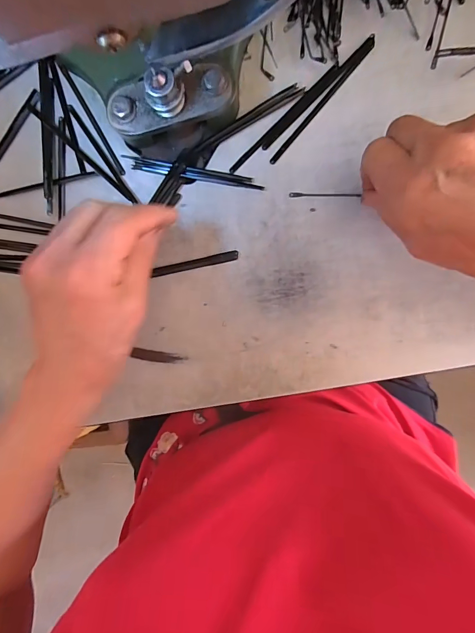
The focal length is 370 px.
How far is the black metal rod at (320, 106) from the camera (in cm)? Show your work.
Edge pixels: (374, 37), (270, 162)
Actual size ~ 11.3 cm
Size in pixels = sqrt((374 - 270)**2 + (162 - 37)**2) = 163 px
Distance from the camera = focal length * actual size / size in pixels = 370 * 11.3 / 163 = 25.7 cm
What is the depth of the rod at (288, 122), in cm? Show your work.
Edge pixels: (233, 173), (339, 67)
Actual size ~ 10.6 cm
Size in pixels = sqrt((339 - 233)**2 + (173 - 67)**2) = 150 px
Distance from the camera = focal length * actual size / size in pixels = 370 * 10.6 / 150 = 26.1 cm
